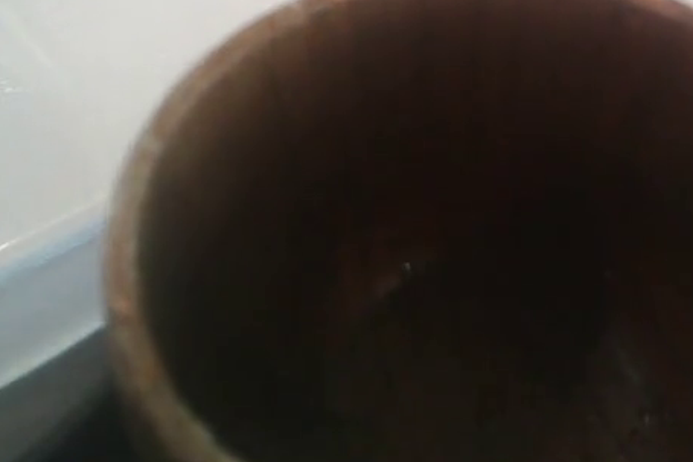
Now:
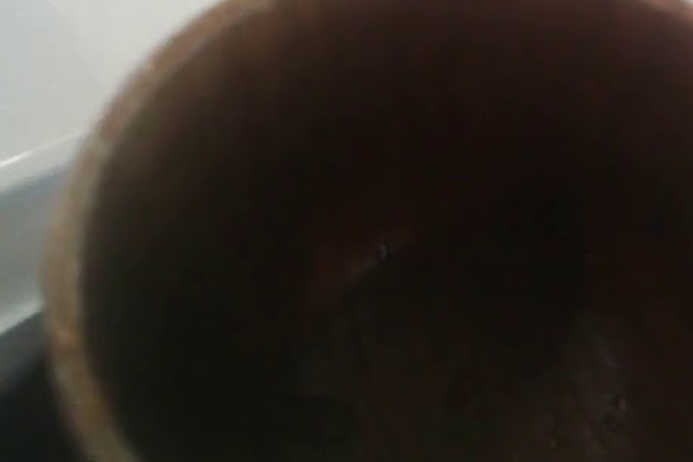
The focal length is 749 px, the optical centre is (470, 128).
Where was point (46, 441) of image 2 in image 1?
on the gripper
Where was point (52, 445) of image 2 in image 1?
on the gripper
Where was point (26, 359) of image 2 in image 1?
on the gripper
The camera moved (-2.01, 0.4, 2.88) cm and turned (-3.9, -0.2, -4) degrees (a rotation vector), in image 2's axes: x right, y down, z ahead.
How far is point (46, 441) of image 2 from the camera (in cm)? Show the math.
Match in image 1: it moves with the camera, so can't triangulate
Estimated depth ≈ 8.5 cm
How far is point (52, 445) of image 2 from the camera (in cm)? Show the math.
Match in image 1: it moves with the camera, so can't triangulate
Estimated depth ≈ 8.6 cm
